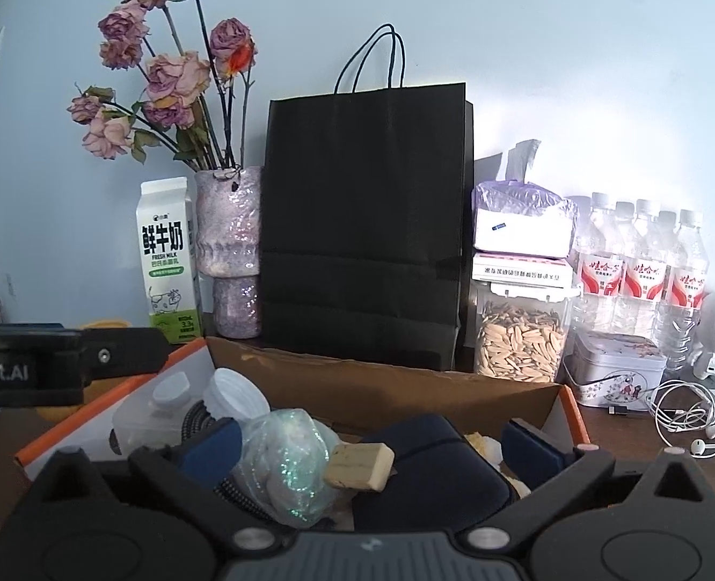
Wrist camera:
Q1. depth of the spot at (347, 246)
(Unit: cm)
A1. 46.5 cm

Q2. In this picture, how far from the camera is the spot at (394, 135), in cm?
A2. 41.7 cm

Q3. Measure how far the spot at (402, 172) and the spot at (221, 167) are from each other. (Unit: cm)
A3. 24.7 cm

Q4. What depth does the camera see the spot at (282, 400) at, in cm?
A4. 35.6 cm

Q5. What is the depth value of the spot at (583, 356), in cm?
A5. 37.4 cm

Q6. More than 20 cm between the camera and the spot at (595, 288)? Return a boolean.
A6. True

Q7. Checking: how far is the spot at (221, 167) from my camera right now, in cm?
A7. 49.8 cm

